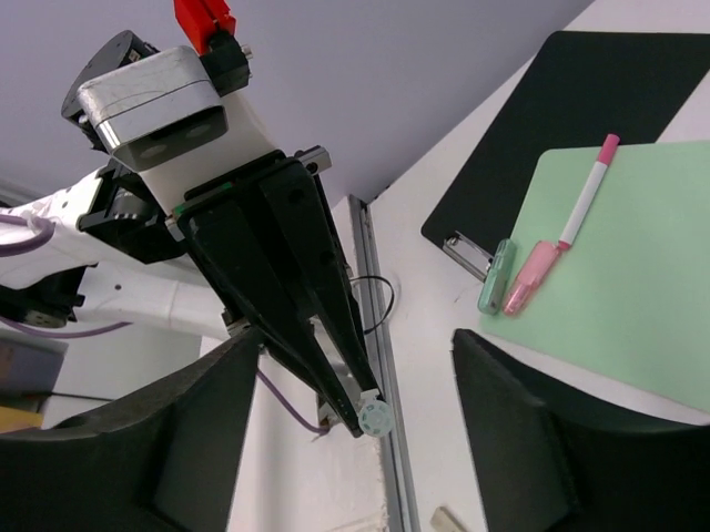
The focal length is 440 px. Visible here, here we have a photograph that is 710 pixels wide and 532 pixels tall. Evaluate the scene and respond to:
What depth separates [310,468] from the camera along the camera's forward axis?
624mm

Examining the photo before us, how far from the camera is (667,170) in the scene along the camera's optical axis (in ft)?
1.262

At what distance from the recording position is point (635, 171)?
40.7 cm

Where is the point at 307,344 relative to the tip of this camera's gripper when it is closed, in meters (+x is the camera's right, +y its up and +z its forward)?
(-0.022, -0.011, 0.052)

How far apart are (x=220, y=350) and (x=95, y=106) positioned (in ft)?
0.302

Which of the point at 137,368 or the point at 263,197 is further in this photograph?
the point at 137,368

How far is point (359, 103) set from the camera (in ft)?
2.092

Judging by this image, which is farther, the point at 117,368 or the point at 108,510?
the point at 117,368

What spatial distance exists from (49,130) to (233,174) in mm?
617

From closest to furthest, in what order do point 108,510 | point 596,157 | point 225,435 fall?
point 108,510 → point 225,435 → point 596,157

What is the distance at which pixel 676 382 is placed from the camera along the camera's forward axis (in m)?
0.327

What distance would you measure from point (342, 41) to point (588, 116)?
1.039 ft

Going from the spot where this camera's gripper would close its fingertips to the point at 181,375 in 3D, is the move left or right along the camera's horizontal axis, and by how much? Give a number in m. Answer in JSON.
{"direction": "left", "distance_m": 0.039}

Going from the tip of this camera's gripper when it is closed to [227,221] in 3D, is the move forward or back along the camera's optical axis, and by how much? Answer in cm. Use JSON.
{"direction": "forward", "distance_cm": 3.5}

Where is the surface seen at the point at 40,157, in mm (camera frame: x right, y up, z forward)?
(-503, 175, 678)

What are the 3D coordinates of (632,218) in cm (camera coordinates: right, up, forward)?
(24.8, 4.6, 39.3)

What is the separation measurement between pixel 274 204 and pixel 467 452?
36.5 centimetres

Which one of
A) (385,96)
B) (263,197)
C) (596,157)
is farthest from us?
(385,96)

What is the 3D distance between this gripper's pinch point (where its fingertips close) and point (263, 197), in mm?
83

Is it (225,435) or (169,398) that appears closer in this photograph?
(169,398)

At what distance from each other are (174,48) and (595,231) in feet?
1.309

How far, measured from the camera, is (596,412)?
0.242ft

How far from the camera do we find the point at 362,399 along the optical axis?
0.213 metres

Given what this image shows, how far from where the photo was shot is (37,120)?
0.626m

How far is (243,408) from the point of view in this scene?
0.126 meters

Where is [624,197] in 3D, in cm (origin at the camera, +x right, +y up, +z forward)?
(24.8, 6.7, 40.7)

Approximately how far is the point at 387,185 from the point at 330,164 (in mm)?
560
